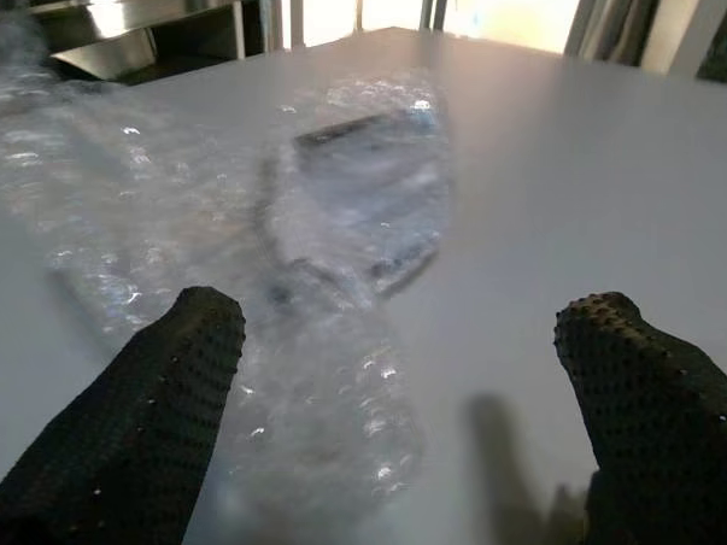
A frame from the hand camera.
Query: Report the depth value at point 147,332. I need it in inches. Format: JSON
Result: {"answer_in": 3.1}
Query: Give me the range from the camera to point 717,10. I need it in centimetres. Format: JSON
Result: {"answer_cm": 89.0}
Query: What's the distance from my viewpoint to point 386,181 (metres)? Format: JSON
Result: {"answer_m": 0.166}
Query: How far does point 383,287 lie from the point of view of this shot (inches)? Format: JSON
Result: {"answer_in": 7.0}
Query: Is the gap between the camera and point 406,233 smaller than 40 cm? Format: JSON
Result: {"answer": true}
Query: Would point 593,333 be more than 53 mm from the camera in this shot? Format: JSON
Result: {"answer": true}
